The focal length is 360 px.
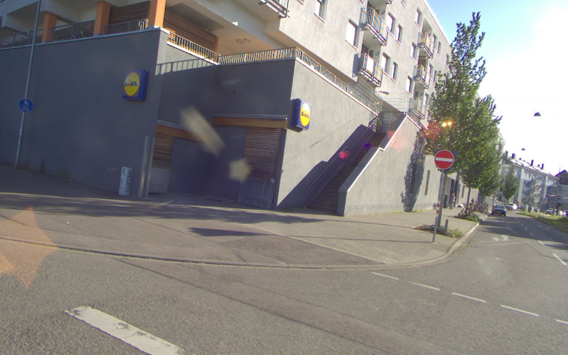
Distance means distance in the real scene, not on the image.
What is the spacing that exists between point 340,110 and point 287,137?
4.74m

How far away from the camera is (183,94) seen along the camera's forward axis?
46.6 ft

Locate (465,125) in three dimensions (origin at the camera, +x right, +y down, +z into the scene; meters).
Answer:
(7.17, -1.97, 14.13)

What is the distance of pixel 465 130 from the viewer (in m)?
14.4

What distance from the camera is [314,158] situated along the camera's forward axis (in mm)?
15355

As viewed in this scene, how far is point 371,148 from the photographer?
17.1m

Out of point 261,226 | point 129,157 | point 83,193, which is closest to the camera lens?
point 261,226

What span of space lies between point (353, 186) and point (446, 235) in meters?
3.97

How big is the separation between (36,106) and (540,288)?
63.8 feet

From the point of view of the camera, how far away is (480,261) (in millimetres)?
9909

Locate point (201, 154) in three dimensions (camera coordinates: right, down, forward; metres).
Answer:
(-3.51, -0.95, 15.32)

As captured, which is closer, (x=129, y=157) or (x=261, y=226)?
(x=261, y=226)

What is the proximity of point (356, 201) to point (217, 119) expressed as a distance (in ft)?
22.4

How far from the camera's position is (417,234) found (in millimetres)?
12525

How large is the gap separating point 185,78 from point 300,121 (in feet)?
16.3

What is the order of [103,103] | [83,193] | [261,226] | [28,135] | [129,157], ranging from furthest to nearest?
[28,135] → [103,103] → [129,157] → [83,193] → [261,226]

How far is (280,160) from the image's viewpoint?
13.4 meters

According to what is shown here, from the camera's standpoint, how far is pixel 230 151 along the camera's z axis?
1497cm

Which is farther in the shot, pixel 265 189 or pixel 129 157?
pixel 265 189

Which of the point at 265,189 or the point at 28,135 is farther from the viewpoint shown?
the point at 28,135

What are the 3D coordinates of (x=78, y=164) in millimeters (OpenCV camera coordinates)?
(-8119, -479, 14102)

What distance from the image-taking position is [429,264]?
28.1ft

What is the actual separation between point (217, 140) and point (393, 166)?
387 inches
